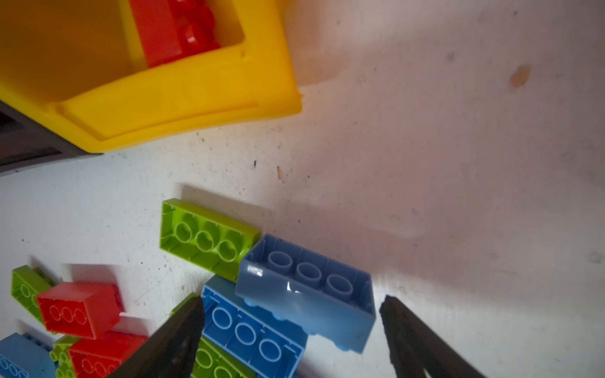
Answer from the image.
In a mirrored copy of the camera image, which side of the lime green lego at (202, 237) would the blue brick at (314, 292) appear on: left or right? Answer: Left
From the camera's view, to catch the lime green lego at (202, 237) before it topples sideways into the blue brick at (314, 292), put the support on its right or left side? Answer: Right
